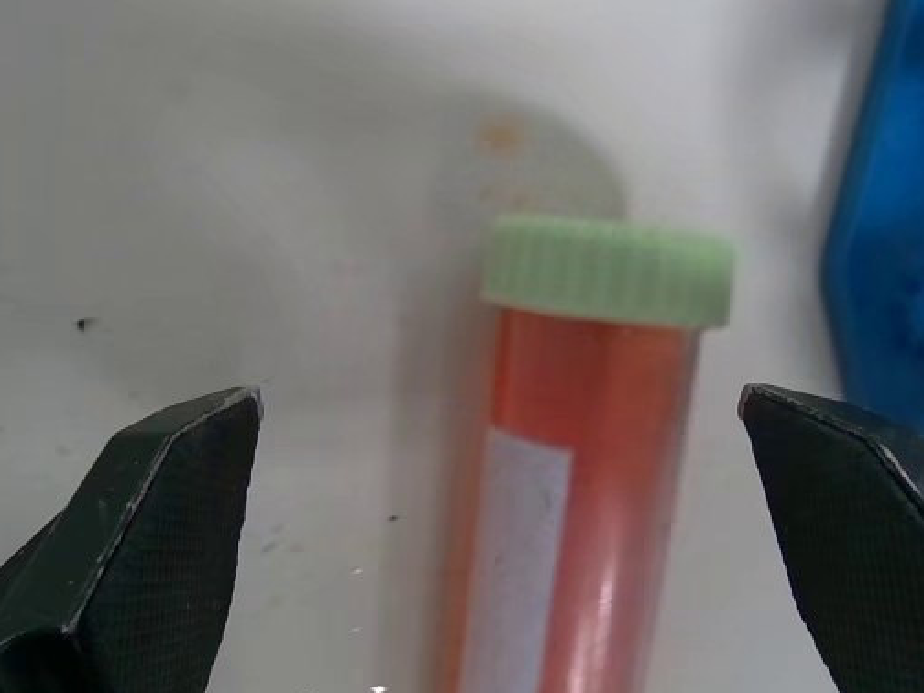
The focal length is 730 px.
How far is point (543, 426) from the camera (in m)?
0.104
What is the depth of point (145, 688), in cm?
6.5
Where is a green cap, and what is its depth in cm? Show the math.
Position in the image: (580, 268)
Opposite edges: (486, 256), (730, 285)
Size in pixels = √((730 - 486)² + (285 - 256)²) = 246 px
Actual size ≈ 3.6 cm
Distance from the camera = focal length · actual size / size in pixels = 730 · 3.6 / 246 = 10.7 cm
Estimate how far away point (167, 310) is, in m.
0.104
